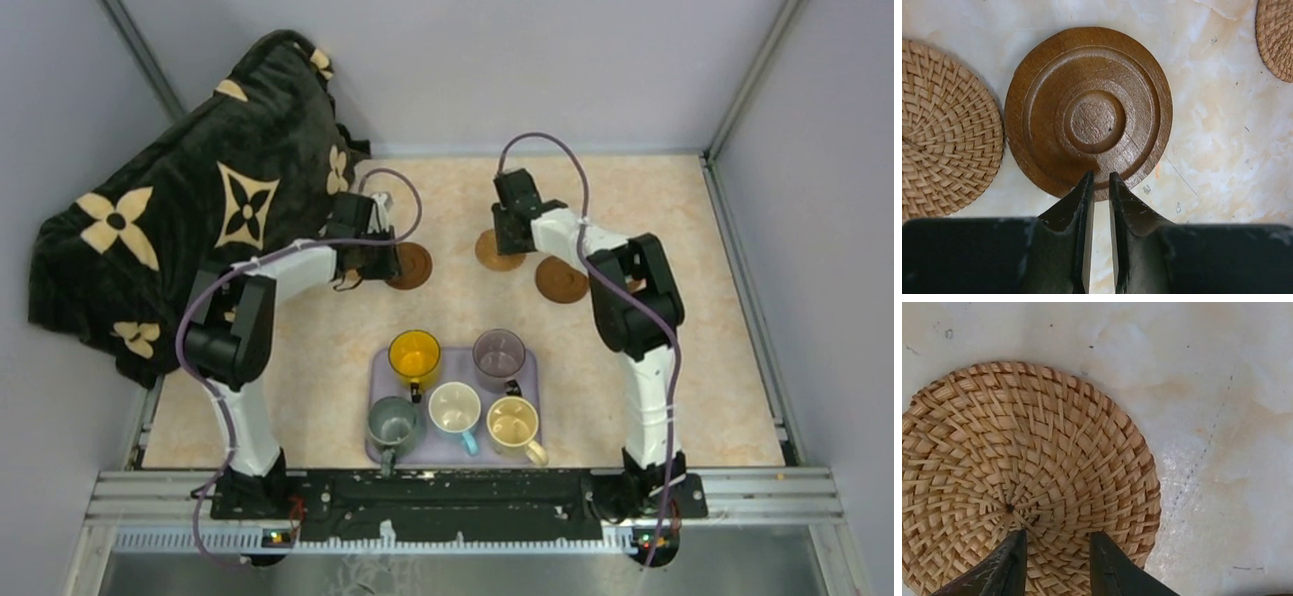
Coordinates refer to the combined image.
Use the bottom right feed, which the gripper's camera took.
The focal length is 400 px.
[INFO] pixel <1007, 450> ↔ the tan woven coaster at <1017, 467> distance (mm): 7
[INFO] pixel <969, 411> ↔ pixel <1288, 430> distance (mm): 116
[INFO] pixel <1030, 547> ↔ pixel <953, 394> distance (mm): 62
